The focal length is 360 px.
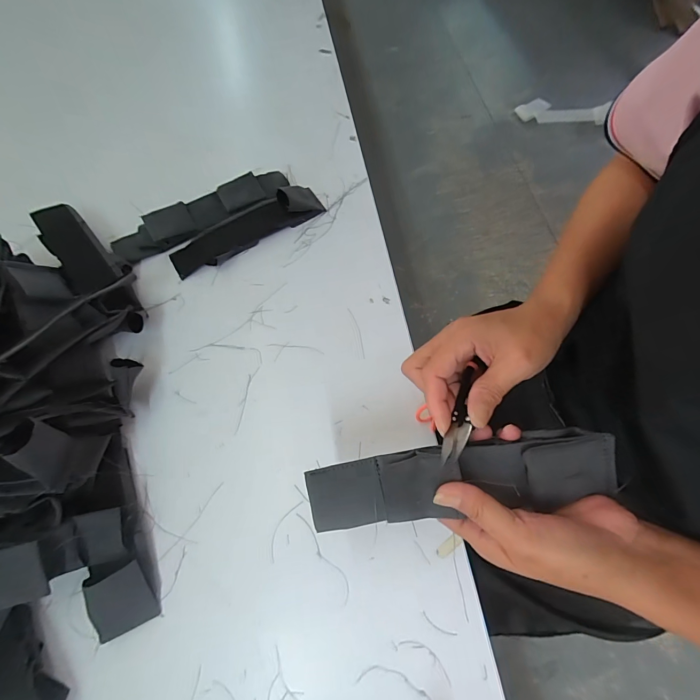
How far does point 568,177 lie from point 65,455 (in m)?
1.780

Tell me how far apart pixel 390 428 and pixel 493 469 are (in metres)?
0.135

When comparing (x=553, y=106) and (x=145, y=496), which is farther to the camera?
(x=553, y=106)

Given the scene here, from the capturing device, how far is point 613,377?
258 millimetres

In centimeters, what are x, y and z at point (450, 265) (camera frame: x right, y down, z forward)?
(37.3, -31.3, 133.0)

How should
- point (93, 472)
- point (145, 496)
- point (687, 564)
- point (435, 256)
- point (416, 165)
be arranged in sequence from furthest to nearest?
point (416, 165), point (435, 256), point (145, 496), point (93, 472), point (687, 564)

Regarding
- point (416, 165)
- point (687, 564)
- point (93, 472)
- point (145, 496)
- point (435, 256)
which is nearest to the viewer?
point (687, 564)

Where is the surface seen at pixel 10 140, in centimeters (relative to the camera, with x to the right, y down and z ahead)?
(-45.7, -28.2, 48.0)

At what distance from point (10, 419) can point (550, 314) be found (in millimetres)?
421

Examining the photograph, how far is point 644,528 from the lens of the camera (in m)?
0.203

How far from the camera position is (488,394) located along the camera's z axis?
236 mm

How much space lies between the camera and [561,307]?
9.88 inches

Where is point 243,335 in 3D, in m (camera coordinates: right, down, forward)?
(-0.119, -0.016, 0.398)

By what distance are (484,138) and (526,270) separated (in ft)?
2.103

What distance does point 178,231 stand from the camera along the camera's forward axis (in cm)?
44.9

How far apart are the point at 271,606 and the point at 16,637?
0.203 metres

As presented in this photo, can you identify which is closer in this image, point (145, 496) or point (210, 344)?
point (145, 496)

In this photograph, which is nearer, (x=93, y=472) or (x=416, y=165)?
(x=93, y=472)

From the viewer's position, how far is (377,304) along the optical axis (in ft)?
1.346

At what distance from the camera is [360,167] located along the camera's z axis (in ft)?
1.614

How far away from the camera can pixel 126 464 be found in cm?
34.7

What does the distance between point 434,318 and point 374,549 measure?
1.037 m

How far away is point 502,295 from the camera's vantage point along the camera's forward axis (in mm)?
1284
